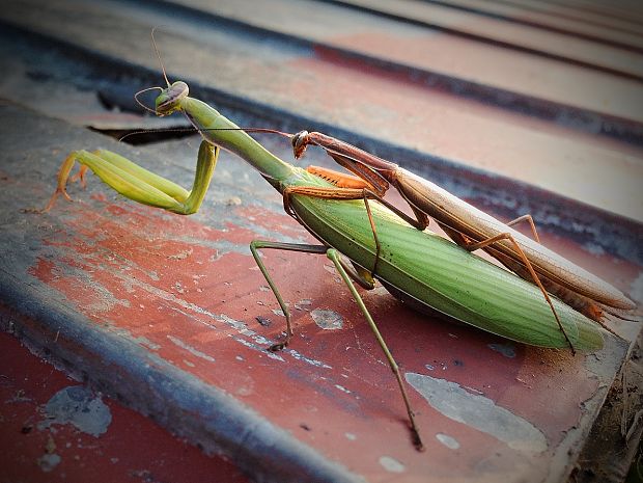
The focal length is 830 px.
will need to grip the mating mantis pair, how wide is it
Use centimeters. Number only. 3.0
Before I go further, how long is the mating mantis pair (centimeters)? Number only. 7.8
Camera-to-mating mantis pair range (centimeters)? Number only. 11.5
